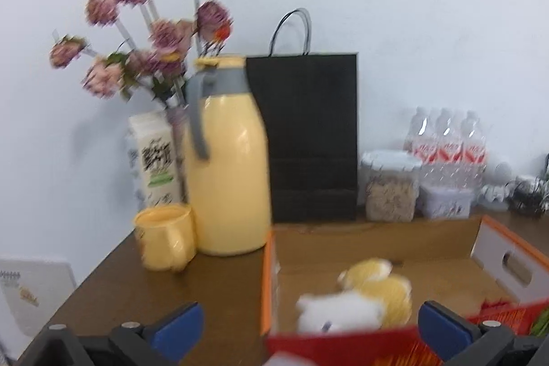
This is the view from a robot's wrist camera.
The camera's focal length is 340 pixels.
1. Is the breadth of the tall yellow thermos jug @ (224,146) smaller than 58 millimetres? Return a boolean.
False
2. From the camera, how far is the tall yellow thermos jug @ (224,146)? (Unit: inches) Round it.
19 inches.
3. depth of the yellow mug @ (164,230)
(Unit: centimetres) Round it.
The yellow mug @ (164,230) sits about 46 centimetres away.
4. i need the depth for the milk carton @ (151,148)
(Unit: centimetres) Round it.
Its depth is about 55 centimetres.
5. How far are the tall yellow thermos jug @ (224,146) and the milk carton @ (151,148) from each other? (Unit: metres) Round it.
Around 0.17 metres.
